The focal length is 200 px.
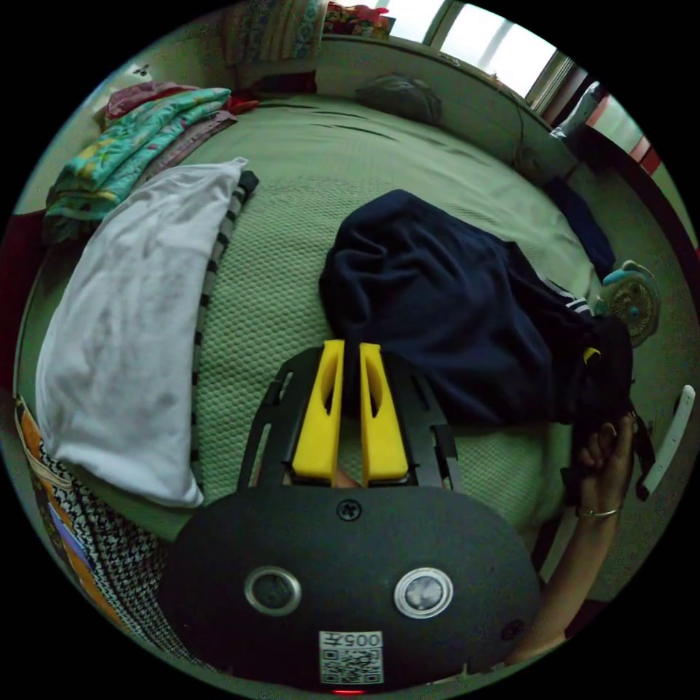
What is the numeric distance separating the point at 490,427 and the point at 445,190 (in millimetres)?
375

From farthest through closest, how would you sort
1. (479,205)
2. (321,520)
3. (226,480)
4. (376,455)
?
(479,205) → (226,480) → (376,455) → (321,520)

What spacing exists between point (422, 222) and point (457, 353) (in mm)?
165

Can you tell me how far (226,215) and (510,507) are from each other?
43.4 centimetres

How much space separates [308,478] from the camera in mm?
62

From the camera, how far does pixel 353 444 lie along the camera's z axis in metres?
0.149

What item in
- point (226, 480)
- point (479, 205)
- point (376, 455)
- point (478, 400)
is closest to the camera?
point (376, 455)

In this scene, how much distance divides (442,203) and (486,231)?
3.35 inches

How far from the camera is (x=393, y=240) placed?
19.4cm

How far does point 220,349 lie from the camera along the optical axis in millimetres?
144

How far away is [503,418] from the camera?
7.07 inches

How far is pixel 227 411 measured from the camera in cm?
13.8

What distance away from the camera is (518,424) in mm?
183

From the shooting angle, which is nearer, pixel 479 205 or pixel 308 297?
pixel 308 297

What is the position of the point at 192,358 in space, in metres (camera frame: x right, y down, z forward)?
(-0.121, 0.002, 0.126)

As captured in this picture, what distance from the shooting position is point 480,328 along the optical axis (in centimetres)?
19.6

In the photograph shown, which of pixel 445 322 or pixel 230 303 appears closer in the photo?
pixel 230 303

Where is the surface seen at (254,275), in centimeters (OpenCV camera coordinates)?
(-8.9, -7.1, 16.2)

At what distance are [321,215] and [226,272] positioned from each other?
0.387 feet

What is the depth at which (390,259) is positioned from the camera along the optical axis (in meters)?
0.190

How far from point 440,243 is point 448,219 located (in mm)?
59

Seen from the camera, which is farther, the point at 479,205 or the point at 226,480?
the point at 479,205

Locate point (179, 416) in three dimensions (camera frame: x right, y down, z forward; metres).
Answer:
(-0.122, 0.043, 0.108)
